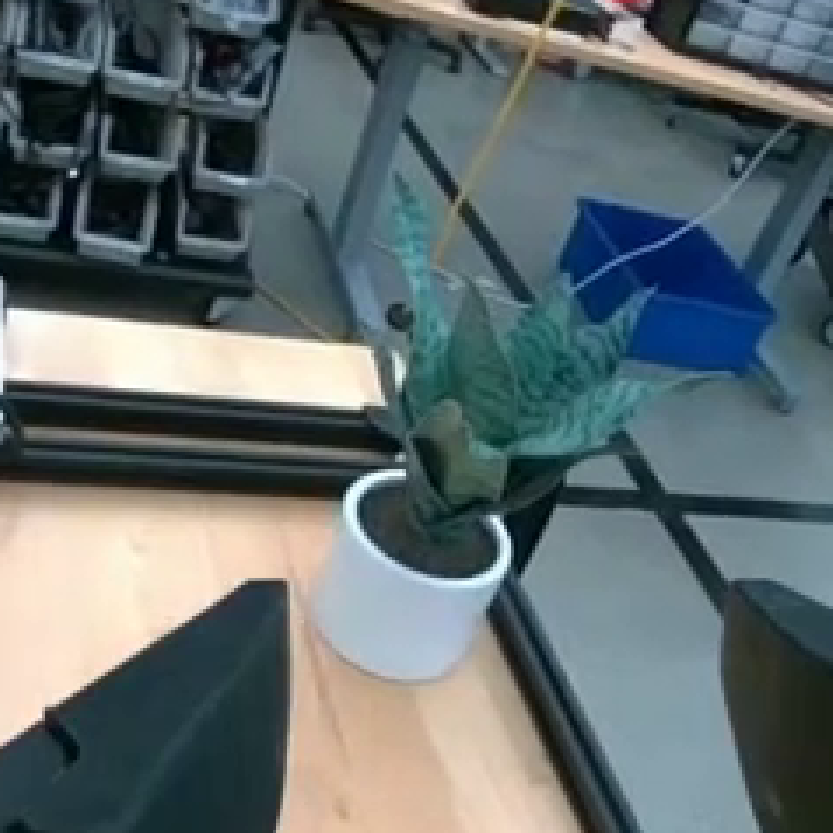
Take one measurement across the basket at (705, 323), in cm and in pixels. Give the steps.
Physical size ≈ 59.9 cm
Opposite edges: (560, 257), (769, 327)
Size in pixels = √((769 − 560)² + (327 − 257)²) = 220 px
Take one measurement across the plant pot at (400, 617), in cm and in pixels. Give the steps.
Physical size ≈ 9.0 cm
Opposite edges: (334, 546), (485, 621)
Size in pixels = √((485 − 334)² + (621 − 546)²) = 169 px
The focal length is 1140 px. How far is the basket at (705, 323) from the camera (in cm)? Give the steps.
Depth = focal length × physical size / size in pixels = 1140 × 59.9 / 220 = 310.4 cm
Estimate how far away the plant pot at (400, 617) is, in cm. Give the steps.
Depth = focal length × physical size / size in pixels = 1140 × 9.0 / 169 = 60.7 cm
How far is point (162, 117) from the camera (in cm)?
221.1
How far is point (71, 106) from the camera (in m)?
2.157
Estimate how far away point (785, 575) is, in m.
2.329
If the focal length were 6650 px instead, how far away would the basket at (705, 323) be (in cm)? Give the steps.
Depth = focal length × physical size / size in pixels = 6650 × 59.9 / 220 = 1810.6 cm
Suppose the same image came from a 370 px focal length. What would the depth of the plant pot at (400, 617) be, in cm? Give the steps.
Depth = focal length × physical size / size in pixels = 370 × 9.0 / 169 = 19.7 cm
